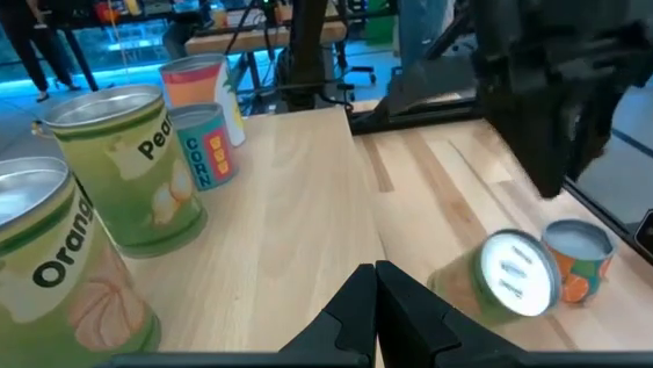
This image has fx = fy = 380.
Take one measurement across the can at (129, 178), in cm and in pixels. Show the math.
Real size ~ 11.0 cm
Edge pixels: (98, 92), (158, 254)
Size in the image = sqrt((158 - 98)**2 + (254 - 92)**2) = 173 px
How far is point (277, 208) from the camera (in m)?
0.290
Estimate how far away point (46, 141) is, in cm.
307.9
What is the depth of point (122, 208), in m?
0.230
